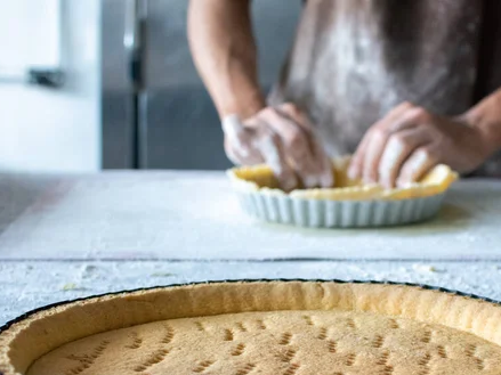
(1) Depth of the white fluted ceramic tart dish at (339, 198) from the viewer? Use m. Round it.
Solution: 1.35 m
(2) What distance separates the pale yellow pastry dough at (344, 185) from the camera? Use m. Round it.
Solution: 1.53 m
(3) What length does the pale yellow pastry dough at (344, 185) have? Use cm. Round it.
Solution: 23 cm
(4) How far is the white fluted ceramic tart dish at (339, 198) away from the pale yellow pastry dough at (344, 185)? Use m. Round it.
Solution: 0.18 m
